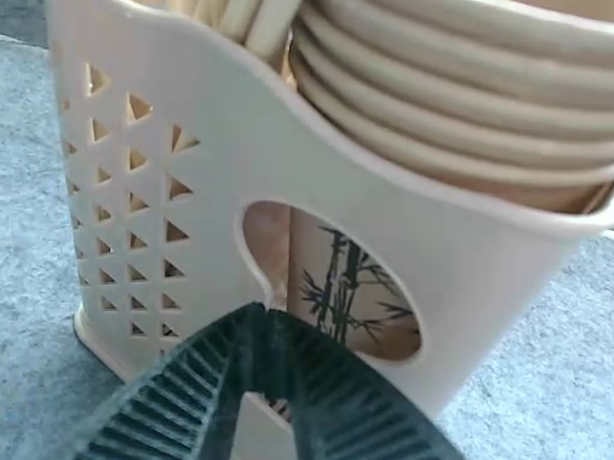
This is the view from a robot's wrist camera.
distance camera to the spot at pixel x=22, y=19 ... 0.405 metres
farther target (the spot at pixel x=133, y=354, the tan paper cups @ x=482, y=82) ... The spot at pixel x=133, y=354
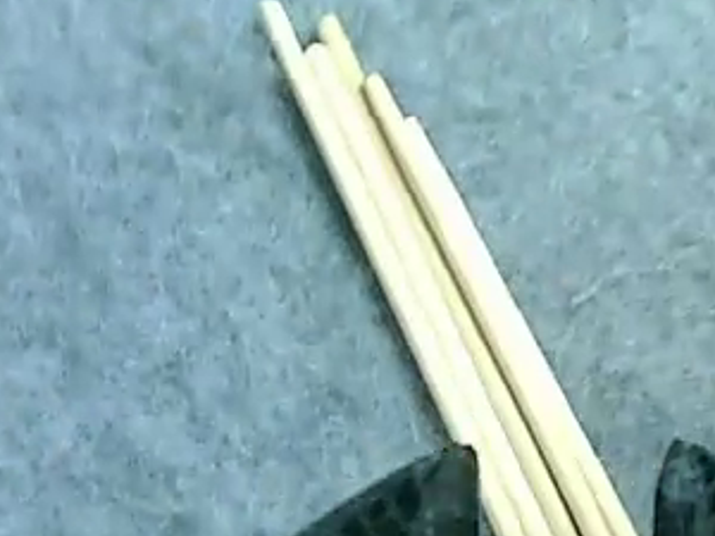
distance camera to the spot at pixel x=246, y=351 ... 0.246 metres
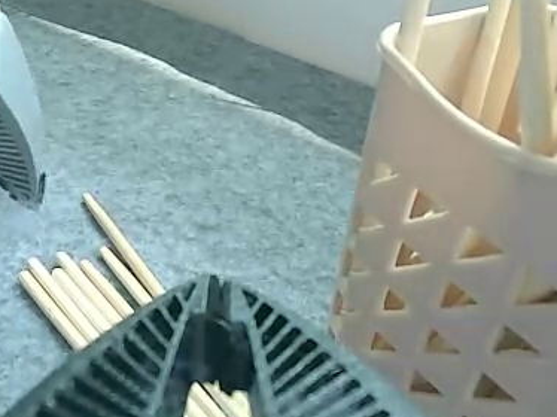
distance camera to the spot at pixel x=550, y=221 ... 0.130 metres
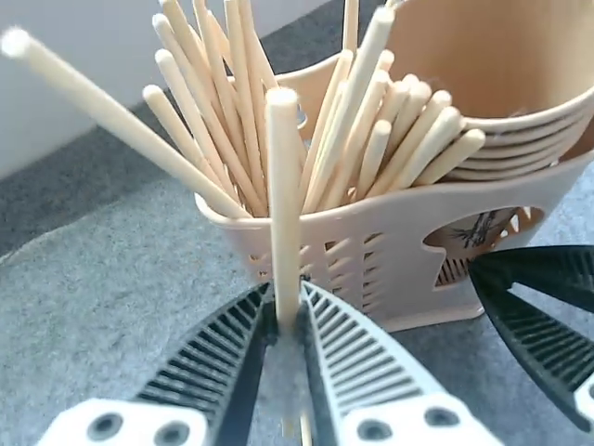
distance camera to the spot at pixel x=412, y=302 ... 0.238 metres
